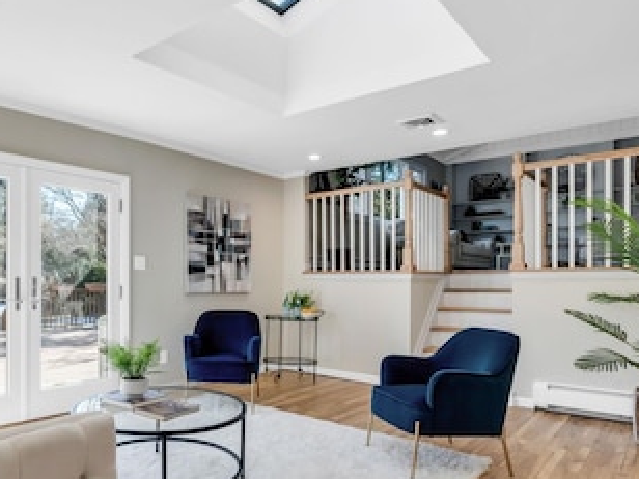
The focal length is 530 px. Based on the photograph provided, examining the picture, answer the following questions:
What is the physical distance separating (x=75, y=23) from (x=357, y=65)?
1906 mm

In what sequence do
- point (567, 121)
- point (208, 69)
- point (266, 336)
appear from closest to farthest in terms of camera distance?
point (208, 69), point (567, 121), point (266, 336)

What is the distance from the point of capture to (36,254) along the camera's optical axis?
11.8 feet

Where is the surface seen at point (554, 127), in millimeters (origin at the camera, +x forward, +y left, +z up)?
(4808, -1825, 878)

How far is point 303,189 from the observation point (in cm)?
632

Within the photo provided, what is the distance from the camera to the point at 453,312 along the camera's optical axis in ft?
19.5

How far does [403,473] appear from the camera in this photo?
2.95 meters

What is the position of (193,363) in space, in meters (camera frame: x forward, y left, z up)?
(4.20, 1.06, -1.04)

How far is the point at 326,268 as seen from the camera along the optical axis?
6200mm

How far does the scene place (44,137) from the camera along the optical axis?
373 cm

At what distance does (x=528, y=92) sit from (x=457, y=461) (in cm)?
243

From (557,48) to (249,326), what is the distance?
119 inches

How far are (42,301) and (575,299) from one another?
4.21 meters

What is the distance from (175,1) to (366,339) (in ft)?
13.6

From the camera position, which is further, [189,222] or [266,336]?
[266,336]

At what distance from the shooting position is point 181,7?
245 centimetres

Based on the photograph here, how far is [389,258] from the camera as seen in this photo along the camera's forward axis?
6.03m

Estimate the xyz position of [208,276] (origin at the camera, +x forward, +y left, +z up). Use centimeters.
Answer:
(513, 114, -38)

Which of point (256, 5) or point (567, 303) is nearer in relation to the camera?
point (256, 5)

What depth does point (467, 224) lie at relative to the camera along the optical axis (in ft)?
29.4

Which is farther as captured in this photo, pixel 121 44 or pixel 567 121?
pixel 567 121

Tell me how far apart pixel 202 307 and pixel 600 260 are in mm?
3480

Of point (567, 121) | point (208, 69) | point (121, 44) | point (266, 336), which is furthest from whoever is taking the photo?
point (266, 336)
